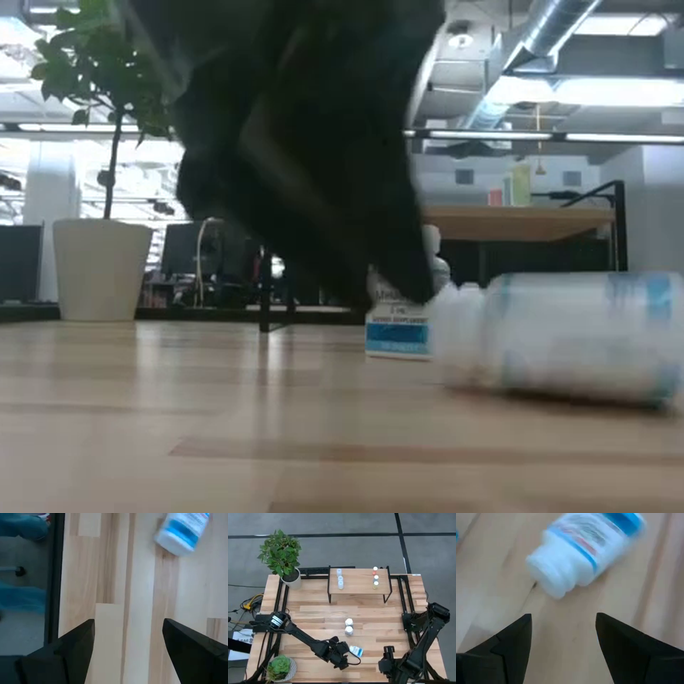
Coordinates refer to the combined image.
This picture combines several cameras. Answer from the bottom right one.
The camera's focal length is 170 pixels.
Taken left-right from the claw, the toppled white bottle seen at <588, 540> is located 1.7 cm to the right.
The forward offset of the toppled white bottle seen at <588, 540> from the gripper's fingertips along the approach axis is 2.2 cm.
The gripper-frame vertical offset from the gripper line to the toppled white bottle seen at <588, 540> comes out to 4.9 cm up.
